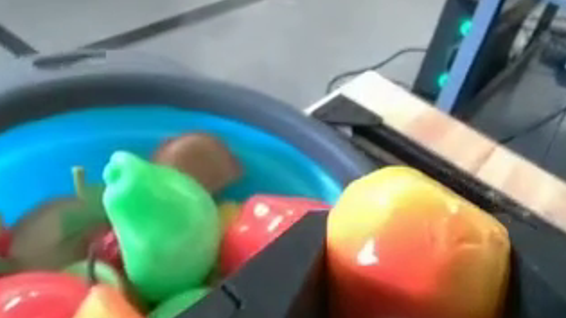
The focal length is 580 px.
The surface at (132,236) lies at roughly 198 millimeters from the camera.
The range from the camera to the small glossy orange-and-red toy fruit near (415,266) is 83 millimeters.
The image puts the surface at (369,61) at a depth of 2478 millimeters.
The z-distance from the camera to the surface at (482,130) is 2026 millimeters.
